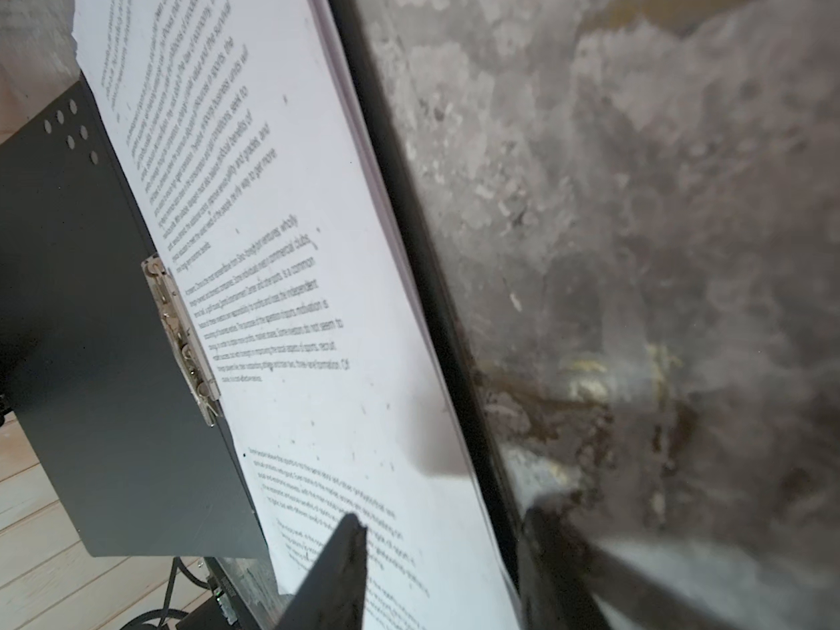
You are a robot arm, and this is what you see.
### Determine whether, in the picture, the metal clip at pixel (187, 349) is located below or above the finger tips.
Above

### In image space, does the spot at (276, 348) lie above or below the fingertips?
Above

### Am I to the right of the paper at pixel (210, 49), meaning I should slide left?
Yes

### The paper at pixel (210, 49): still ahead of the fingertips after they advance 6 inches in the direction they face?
No

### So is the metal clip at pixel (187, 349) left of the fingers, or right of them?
Left

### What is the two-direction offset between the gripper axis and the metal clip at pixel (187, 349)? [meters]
0.133 meters left and 0.051 meters down

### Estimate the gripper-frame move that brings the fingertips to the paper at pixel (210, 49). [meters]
0.057 meters left, 0.086 meters up and 0.065 meters forward

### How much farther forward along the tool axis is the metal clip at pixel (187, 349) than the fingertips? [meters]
~0.139 meters

